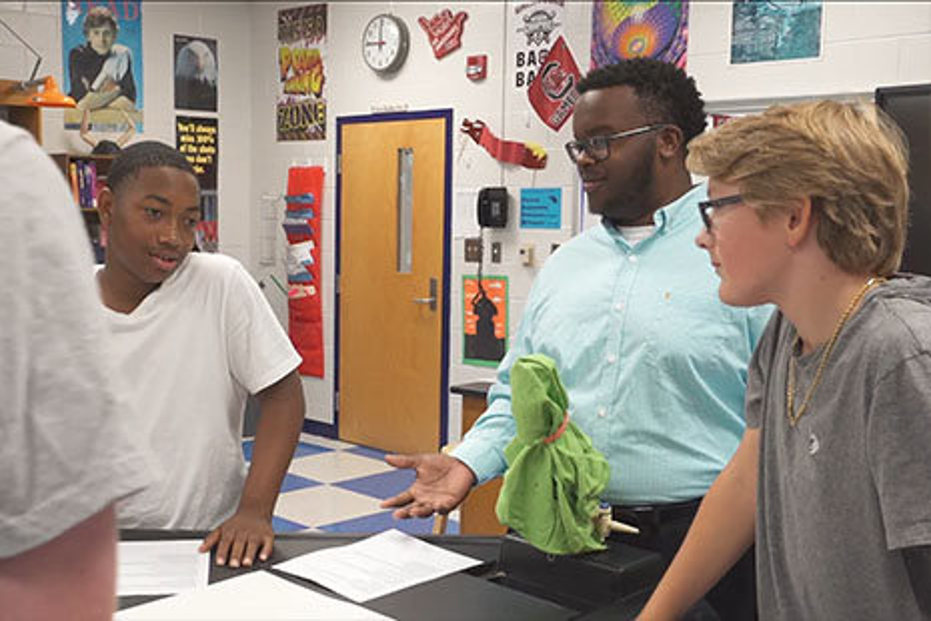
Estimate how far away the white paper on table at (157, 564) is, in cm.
148.2
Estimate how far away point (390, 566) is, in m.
1.52
